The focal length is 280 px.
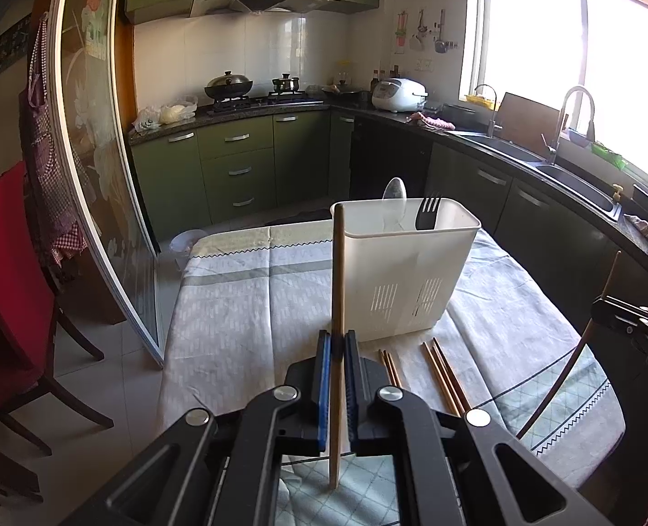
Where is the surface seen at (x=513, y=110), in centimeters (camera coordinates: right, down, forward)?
(97.5, -81.2, 105.4)

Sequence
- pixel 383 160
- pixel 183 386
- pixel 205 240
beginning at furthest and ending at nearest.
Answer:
pixel 383 160, pixel 205 240, pixel 183 386

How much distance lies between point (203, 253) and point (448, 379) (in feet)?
1.417

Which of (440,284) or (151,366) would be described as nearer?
(440,284)

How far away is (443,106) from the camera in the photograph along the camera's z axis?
129.5cm

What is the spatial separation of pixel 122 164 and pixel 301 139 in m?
1.113

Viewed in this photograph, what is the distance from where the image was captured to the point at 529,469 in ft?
0.122

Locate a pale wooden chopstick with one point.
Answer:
[336, 286]

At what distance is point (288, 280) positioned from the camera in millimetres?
416

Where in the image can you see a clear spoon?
(394, 196)

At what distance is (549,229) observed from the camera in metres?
0.694

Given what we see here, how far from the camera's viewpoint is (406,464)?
51mm

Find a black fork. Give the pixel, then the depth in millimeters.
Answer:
(429, 212), 291 millimeters

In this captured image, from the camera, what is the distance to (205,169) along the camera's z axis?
1.515m

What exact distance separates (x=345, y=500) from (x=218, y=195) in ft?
5.720

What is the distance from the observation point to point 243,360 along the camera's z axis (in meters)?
0.305

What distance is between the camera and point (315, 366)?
94mm

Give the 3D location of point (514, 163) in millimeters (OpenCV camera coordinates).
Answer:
(657, -354, 768)

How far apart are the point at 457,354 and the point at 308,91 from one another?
224.5cm

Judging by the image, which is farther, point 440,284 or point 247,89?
point 247,89
